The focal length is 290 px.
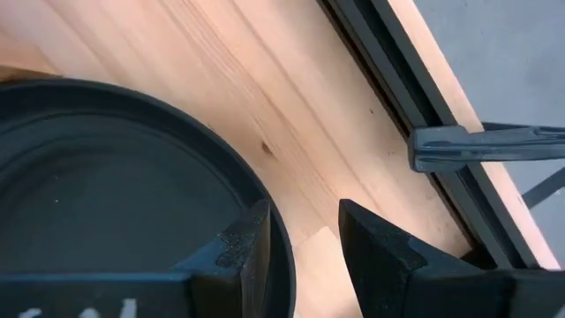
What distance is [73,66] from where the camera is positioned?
13.7cm

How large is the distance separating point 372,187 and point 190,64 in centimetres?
11.5

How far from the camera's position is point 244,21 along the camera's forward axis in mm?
138

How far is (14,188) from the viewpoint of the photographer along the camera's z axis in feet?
0.471

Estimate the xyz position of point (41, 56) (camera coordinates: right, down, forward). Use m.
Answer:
(-0.112, -0.049, 0.134)

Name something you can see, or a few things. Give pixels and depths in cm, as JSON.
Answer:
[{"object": "clamp", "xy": [485, 146], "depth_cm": 12.9}]

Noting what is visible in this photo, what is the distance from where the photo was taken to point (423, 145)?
0.131 metres

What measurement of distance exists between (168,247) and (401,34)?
158 mm

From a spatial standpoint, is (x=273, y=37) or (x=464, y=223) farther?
(x=464, y=223)

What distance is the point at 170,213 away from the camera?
15.2cm

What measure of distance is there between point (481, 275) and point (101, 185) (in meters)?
0.160

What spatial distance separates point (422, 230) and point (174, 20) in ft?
0.567

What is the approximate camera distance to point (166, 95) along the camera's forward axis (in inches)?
5.60

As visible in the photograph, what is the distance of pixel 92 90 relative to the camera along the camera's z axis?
0.423 ft

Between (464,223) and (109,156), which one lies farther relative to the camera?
(464,223)

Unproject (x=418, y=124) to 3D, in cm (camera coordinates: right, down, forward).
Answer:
(6.7, -1.8, 13.9)

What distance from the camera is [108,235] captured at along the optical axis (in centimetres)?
15.2
